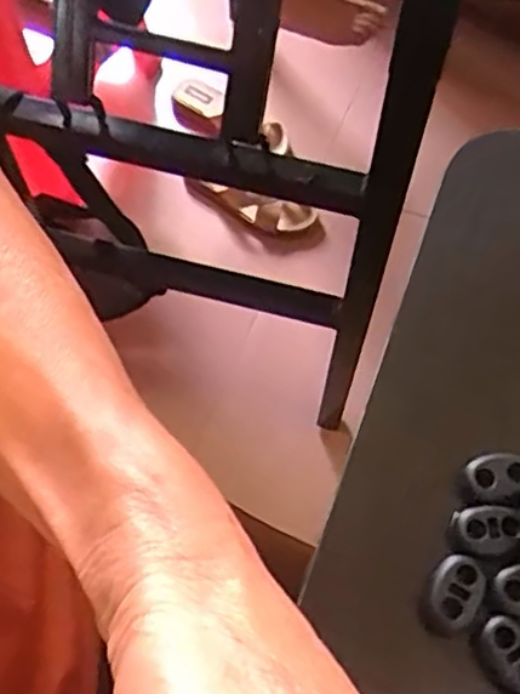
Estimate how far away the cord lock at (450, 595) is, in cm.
21.3
